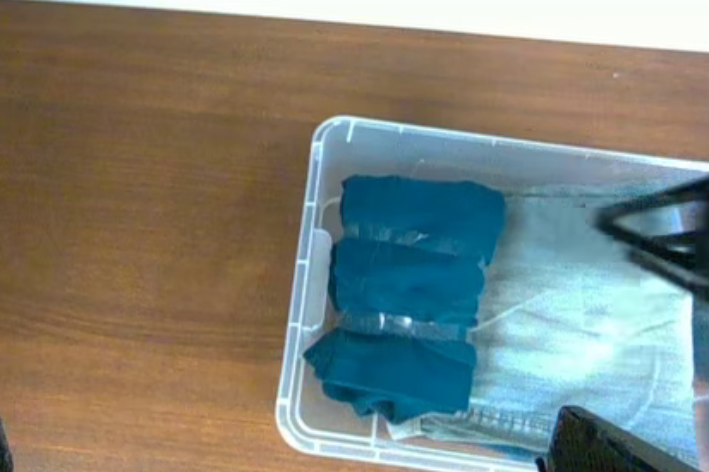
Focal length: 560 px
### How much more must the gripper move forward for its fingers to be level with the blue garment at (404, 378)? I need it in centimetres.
26.8 centimetres

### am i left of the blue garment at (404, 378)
Yep

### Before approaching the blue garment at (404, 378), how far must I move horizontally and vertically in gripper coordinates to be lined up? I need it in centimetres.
9.0 centimetres to the right, 20.9 centimetres down

